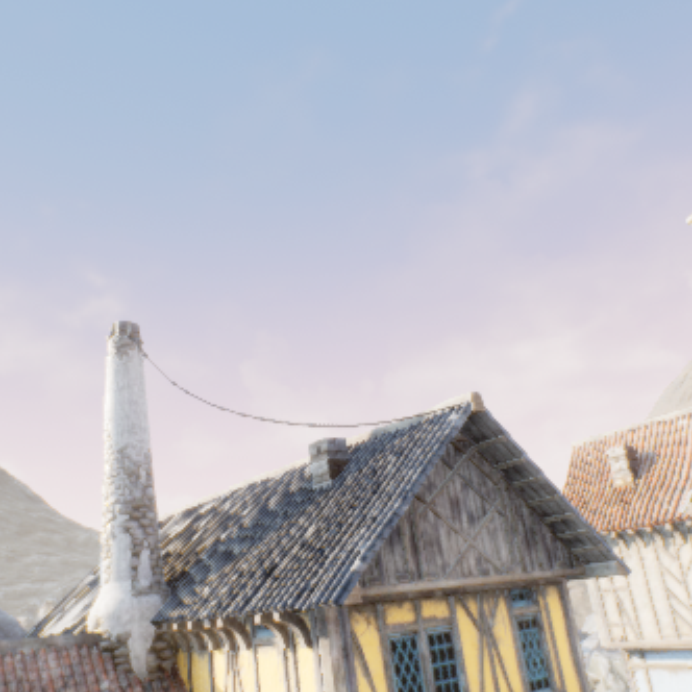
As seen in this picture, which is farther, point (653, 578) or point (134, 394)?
point (653, 578)

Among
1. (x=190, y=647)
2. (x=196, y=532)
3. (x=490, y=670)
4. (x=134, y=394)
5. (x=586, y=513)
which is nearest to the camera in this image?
(x=490, y=670)

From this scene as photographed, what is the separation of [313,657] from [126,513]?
5318 millimetres

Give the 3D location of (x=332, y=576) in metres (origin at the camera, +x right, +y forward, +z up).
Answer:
(-0.21, 8.63, -3.09)

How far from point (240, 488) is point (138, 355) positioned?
14.0 feet

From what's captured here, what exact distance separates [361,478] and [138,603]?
4769mm

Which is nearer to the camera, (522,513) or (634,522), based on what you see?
(522,513)

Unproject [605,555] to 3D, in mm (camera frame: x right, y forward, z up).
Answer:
(4678, 12501, -3922)

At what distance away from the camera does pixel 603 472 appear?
20.5 meters

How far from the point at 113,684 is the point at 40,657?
1.35 metres

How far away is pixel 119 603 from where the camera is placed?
11603mm

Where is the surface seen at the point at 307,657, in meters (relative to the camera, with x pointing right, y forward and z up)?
(-0.58, 9.14, -4.47)

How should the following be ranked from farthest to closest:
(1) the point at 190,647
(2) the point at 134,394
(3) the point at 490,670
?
(2) the point at 134,394, (1) the point at 190,647, (3) the point at 490,670

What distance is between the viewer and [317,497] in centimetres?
1182

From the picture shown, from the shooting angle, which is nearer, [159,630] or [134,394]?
[159,630]

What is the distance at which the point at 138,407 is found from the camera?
13.6 m

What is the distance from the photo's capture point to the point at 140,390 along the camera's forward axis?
13779 mm

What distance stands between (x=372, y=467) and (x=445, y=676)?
341 centimetres

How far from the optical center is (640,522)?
696 inches

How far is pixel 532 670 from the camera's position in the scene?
1127cm

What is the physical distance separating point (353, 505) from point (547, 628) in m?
4.49

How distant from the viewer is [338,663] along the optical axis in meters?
8.80

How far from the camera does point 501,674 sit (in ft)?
35.3
